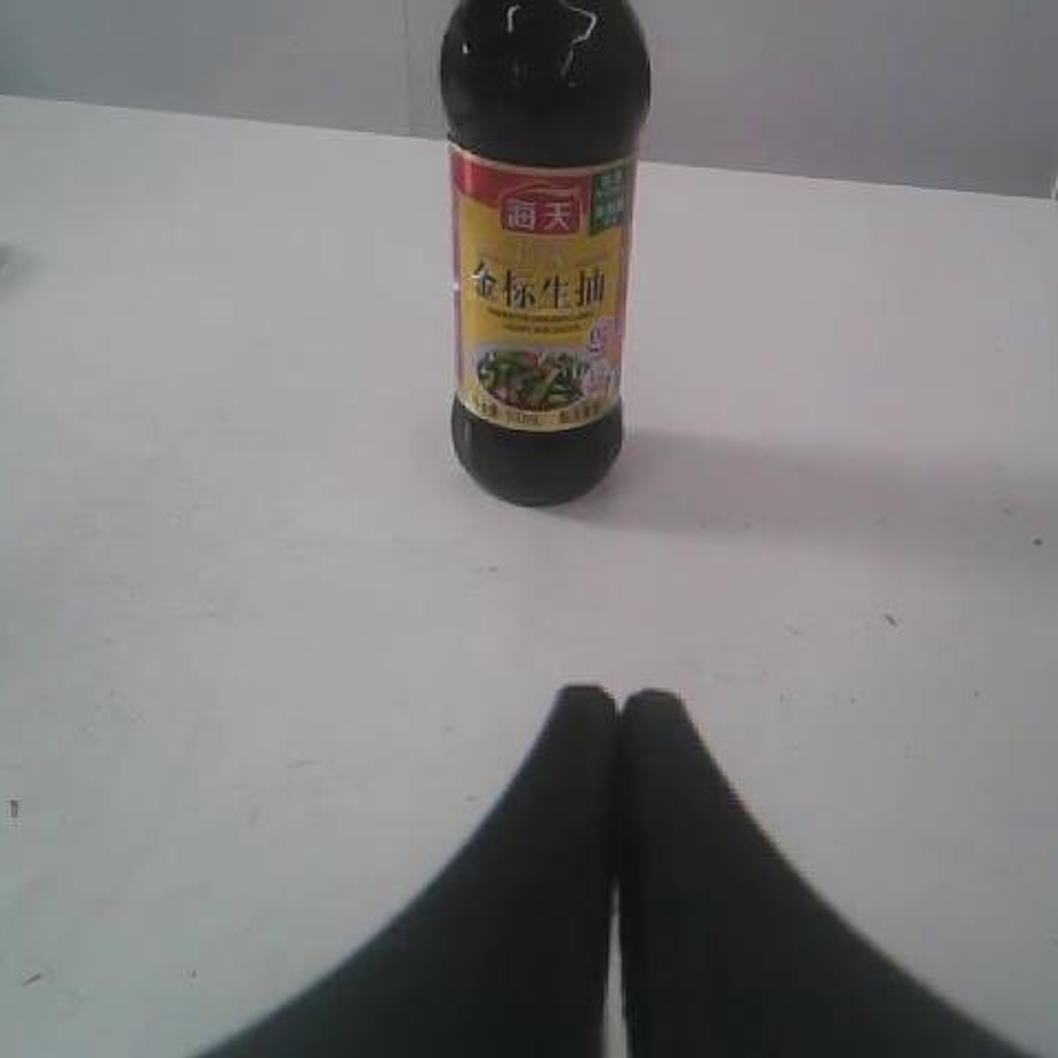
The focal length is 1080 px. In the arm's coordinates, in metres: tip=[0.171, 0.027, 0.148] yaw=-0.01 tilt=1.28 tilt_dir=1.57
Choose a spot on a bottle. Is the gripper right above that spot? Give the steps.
Bottle: at (543, 265)
Spot straight below the gripper: below the picture
Gap right in the picture ≈ -0.021 m
Gap up in the picture ≈ 0.236 m
Picture right, in the arm's axes = (cos(yaw), sin(yaw)) = (cos(-0.01), sin(-0.01)) = (1.000, -0.010)
Picture up, in the arm's axes = (-sin(yaw), cos(yaw)) = (0.010, 1.000)
Move = gap right · picture right + gap up · picture up = -0.021 · (1.000, -0.010) + 0.236 · (0.010, 1.000) = (-0.019, 0.236) m
Target = tip + move = (0.171, 0.027) + (-0.019, 0.236) = (0.152, 0.263) m
Distance to move = √((-0.019)² + 0.236²) = 0.237 m
Lined up (within 0.02 m)? 0.237 ≥ 0.02, so no
